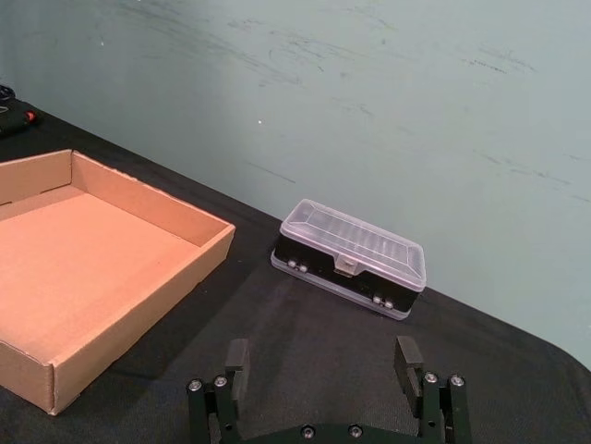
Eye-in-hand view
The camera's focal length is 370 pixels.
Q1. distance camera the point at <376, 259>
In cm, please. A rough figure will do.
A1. 37 cm

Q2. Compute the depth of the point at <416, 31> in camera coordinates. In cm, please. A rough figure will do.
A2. 58 cm

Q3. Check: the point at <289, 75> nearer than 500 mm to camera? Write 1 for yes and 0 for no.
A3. 0

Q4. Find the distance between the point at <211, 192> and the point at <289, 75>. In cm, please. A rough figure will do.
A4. 32 cm

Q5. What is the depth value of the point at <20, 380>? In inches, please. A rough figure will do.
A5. 8 in

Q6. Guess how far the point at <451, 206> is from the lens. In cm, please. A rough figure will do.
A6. 66 cm

